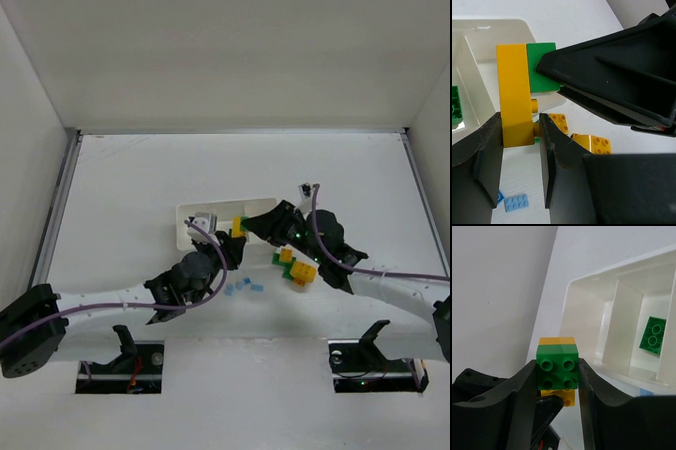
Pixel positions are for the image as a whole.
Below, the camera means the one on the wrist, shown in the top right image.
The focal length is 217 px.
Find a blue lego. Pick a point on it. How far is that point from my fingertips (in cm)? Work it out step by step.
Where the fingertips would meet: pixel (525, 118), depth ≈ 14.9 cm
Blue lego: pixel (516, 203), depth ≈ 28.0 cm
Ahead = object depth - fingertip depth = 28.0 - 14.9 = 13.1 cm
Right of the fingertips ≈ -1.7 cm
Down from the fingertips ≈ 12.6 cm
Straight-line distance = sqrt(ahead^2 + right^2 + down^2) = sqrt(13.1^2 + (-1.7)^2 + 12.6^2) = 18.3 cm
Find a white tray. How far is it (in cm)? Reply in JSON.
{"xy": [504, 27], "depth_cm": 30.6}
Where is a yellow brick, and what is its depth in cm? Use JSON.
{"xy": [513, 91], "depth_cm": 13.4}
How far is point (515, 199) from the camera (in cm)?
28.2
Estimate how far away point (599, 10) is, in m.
0.654
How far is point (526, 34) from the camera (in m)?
0.310
